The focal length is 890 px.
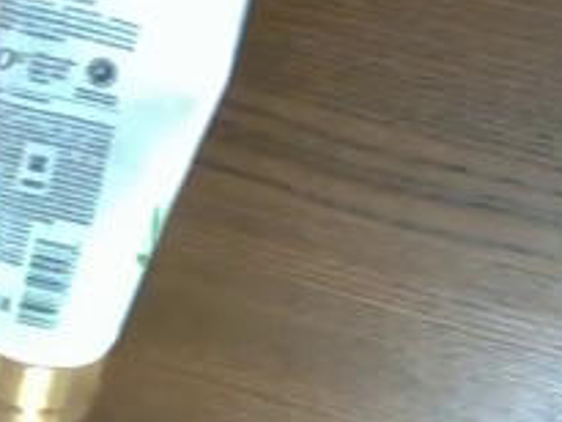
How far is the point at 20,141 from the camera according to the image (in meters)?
0.228

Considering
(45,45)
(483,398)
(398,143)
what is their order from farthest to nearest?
(483,398) → (398,143) → (45,45)

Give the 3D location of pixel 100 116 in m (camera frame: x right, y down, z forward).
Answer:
(-0.048, -0.025, 0.231)

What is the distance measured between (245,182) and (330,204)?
0.025m

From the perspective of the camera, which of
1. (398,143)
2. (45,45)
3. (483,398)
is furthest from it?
(483,398)

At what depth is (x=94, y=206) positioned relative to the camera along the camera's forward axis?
23.6 centimetres

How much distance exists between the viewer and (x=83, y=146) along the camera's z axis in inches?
9.13

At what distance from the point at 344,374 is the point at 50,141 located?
0.121 meters

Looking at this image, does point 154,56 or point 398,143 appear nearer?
point 154,56

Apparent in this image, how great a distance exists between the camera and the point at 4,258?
0.236 m

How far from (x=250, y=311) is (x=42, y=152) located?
0.090 metres

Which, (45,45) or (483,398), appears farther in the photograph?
(483,398)

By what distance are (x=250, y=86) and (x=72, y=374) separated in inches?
3.86

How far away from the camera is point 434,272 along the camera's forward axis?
0.895 ft

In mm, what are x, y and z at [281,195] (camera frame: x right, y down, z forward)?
(-1, -5, 268)

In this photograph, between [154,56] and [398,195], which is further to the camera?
[398,195]

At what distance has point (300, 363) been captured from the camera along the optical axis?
0.292 metres

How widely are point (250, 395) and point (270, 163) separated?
82mm

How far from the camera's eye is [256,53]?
0.251 meters

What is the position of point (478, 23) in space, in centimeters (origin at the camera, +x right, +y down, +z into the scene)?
(5.0, -4.9, 24.1)

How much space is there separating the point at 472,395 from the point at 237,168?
3.89 inches

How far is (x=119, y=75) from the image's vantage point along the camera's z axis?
0.229 metres

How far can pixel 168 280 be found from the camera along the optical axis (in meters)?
0.284
